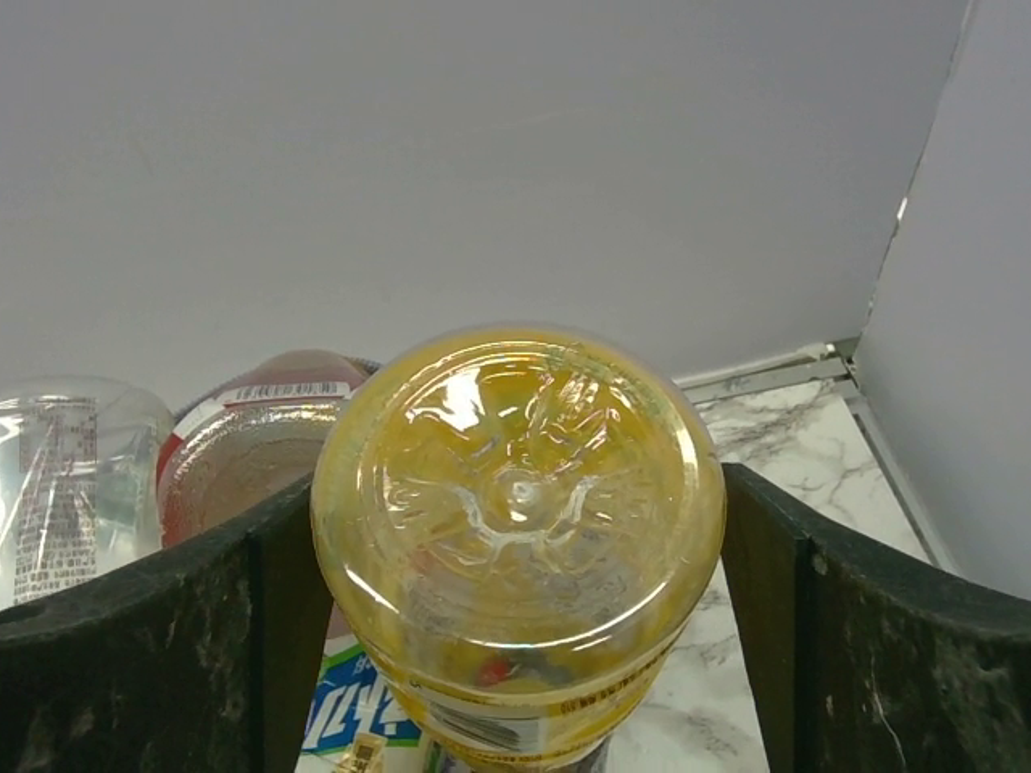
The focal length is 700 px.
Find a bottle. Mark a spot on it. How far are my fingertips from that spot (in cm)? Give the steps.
Where the fingertips would meet: at (528, 477), depth ≈ 14.9 cm
Bottle: at (519, 519), depth ≈ 11.5 cm
Ahead = object depth - fingertip depth = 11.5 - 14.9 = -3.4 cm
Right of the fingertips ≈ 0.0 cm
Down from the fingertips ≈ 0.3 cm
Total distance = sqrt(ahead^2 + right^2 + down^2) = sqrt((-3.4)^2 + 0.0^2 + 0.3^2) = 3.4 cm
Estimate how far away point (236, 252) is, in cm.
49.8
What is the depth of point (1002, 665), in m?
0.054
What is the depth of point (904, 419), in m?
0.642
